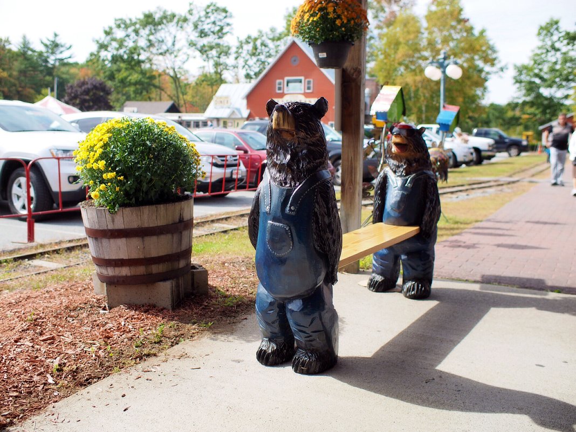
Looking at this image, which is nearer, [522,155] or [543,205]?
[543,205]

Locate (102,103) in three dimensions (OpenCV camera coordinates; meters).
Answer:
(-19.30, -11.71, 57.00)

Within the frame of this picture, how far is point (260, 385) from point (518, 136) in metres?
69.4

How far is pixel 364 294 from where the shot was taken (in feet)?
17.3

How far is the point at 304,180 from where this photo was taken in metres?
3.29

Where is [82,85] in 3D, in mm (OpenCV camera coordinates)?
(-21175, -13468, 56625)

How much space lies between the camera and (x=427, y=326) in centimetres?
445

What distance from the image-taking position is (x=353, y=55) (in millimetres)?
5672

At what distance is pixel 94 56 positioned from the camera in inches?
2817

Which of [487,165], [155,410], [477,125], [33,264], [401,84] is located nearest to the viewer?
[155,410]

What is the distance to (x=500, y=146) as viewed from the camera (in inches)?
1537

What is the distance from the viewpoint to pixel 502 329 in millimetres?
4398

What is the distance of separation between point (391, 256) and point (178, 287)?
2038 millimetres

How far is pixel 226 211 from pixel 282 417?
7407 millimetres

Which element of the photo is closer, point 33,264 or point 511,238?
point 33,264

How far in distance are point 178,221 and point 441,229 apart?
5.98 meters

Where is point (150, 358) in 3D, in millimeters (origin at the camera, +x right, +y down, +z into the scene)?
(-927, 962, 3693)

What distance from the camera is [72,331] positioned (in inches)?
157

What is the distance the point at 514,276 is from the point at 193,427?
4.50 m

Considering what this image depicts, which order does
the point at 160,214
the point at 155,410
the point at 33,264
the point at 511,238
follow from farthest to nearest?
the point at 511,238 → the point at 33,264 → the point at 160,214 → the point at 155,410

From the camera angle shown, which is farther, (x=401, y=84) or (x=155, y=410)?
(x=401, y=84)

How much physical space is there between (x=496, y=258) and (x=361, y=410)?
15.3 feet

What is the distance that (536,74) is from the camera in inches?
2382
